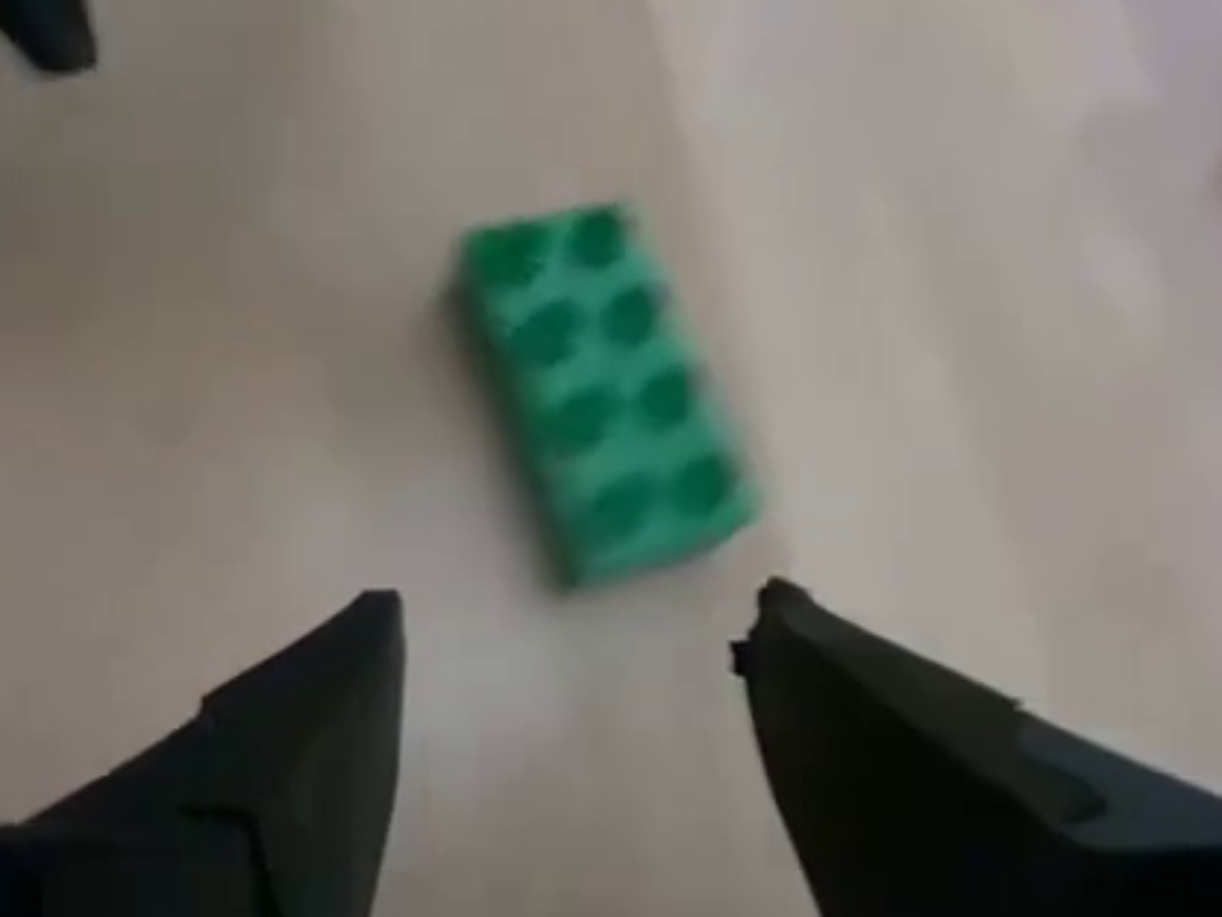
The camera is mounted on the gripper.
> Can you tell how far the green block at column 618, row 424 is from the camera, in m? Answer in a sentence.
Measured from the camera, the green block at column 618, row 424 is 0.156 metres away.
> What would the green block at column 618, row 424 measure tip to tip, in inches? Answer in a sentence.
End to end, the green block at column 618, row 424 spans about 2.5 inches.
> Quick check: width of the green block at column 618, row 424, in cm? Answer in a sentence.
The real width of the green block at column 618, row 424 is roughly 3.3 centimetres.
